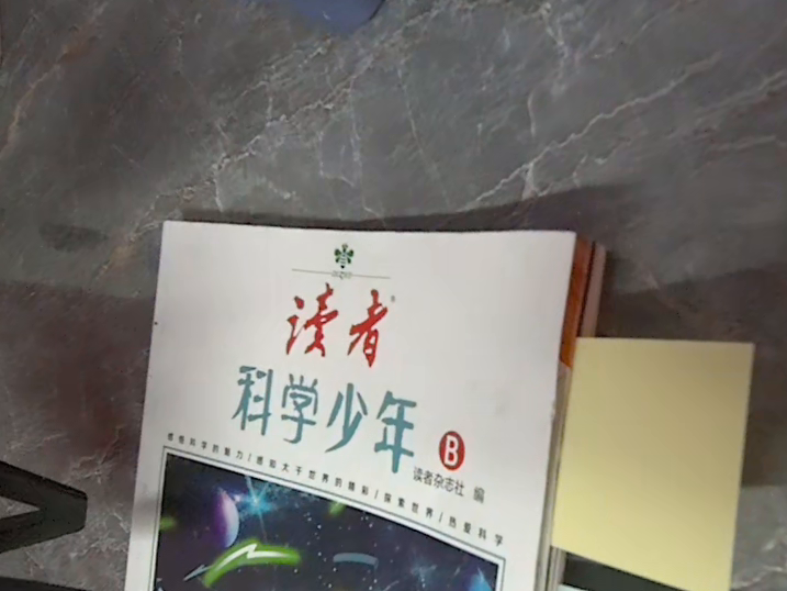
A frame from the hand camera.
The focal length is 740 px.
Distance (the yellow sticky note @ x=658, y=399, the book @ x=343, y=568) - 12.2 cm
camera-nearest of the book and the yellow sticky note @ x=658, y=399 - the yellow sticky note
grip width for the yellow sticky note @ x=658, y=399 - 4.9 cm
